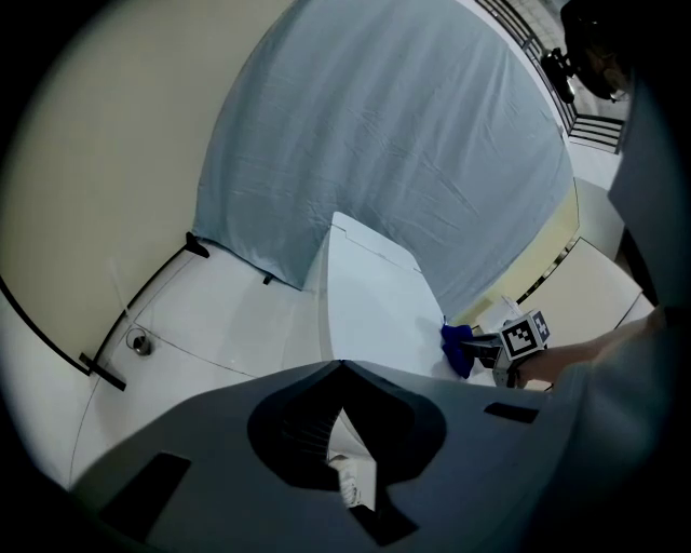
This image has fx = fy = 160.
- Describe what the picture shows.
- A fisheye view shows a large grey-blue sheet behind a white box-like piece, with a person's arm at the right by a device with black-and-white square markers and something dark blue.
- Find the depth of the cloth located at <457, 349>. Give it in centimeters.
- approx. 33.1 centimetres
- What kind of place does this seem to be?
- It looks like an indoor space with a pale floor and large panels standing around it.
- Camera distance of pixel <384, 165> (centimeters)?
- approx. 58.6 centimetres
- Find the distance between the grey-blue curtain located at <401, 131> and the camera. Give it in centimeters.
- approx. 51.3 centimetres
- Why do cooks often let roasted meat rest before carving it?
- Resting helps the meat hold on to its juices when it is cut.
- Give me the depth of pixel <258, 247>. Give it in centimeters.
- approx. 76.3 centimetres
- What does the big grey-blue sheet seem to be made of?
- Fabric
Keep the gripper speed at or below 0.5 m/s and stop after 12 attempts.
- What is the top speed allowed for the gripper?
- 0.5 m/s
